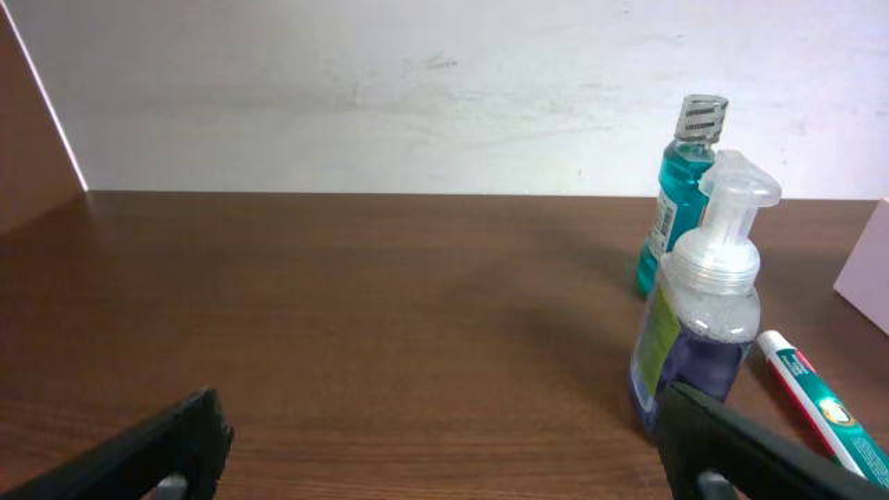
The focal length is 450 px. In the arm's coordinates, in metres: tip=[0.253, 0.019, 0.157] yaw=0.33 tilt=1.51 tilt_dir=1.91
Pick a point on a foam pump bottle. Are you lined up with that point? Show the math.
Foam pump bottle: at (702, 313)
Where the gripper would land, going straight down: below the image
Error right in the image ≈ 0.134 m
Error up in the image ≈ 0.122 m
Image right, in the arm's axes = (cos(yaw), sin(yaw)) = (cos(0.33), sin(0.33)) = (0.946, 0.324)
Image up, in the arm's axes = (-sin(yaw), cos(yaw)) = (-0.324, 0.946)
Move = error right × image right + error up × image up = 0.134 × (0.946, 0.324) + 0.122 × (-0.324, 0.946) = (0.087, 0.159) m
Goal = tip + move = (0.253, 0.019) + (0.087, 0.159) = (0.340, 0.178) m
Length of the move = √(0.087² + 0.159²) = 0.181 m
Lined up (within 0.02 m)? 0.181 ≥ 0.02, so no
